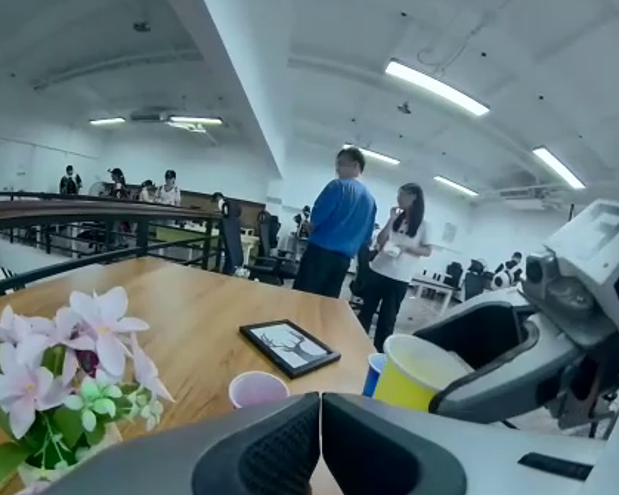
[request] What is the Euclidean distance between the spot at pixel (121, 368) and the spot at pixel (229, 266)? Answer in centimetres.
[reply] 192.1 cm.
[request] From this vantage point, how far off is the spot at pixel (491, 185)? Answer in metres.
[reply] 4.933 m.
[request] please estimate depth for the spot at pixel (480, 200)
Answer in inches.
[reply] 221.0 in.
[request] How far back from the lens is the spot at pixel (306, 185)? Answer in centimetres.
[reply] 591.0 cm.
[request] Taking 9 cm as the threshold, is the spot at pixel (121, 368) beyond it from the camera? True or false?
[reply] True.
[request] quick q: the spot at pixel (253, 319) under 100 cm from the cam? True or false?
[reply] True.
